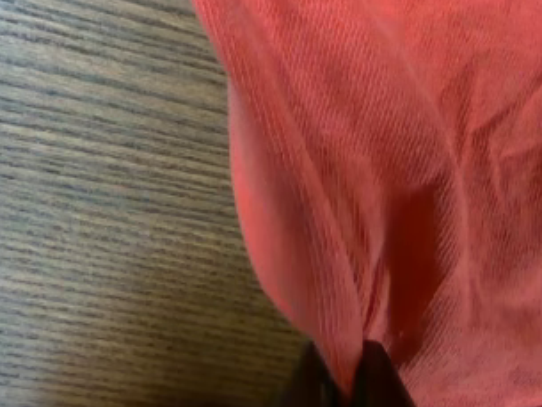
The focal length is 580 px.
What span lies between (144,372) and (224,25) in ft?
0.237

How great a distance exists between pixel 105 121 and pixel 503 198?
0.266ft

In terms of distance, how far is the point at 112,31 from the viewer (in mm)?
103

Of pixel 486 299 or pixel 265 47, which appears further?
pixel 486 299

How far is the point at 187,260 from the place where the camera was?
0.119 meters

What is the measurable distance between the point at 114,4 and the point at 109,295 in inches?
2.17

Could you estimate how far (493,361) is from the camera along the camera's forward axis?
129 mm

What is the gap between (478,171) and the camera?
11.6 cm

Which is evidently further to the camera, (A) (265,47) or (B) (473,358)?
(B) (473,358)

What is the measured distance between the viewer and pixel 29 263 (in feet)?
0.376

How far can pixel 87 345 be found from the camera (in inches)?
4.81

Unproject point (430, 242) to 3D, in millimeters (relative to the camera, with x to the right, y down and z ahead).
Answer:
(33, 8, 118)

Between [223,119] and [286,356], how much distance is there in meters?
0.054

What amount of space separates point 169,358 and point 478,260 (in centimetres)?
6.8

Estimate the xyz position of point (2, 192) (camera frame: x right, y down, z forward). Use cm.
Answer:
(-4.7, -0.2, 11.0)

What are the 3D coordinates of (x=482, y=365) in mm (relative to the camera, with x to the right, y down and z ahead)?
(49, 37, 129)

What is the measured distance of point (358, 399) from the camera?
74 mm

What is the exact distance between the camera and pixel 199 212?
116mm

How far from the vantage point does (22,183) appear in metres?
0.110

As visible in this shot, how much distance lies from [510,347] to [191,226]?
7.7 centimetres
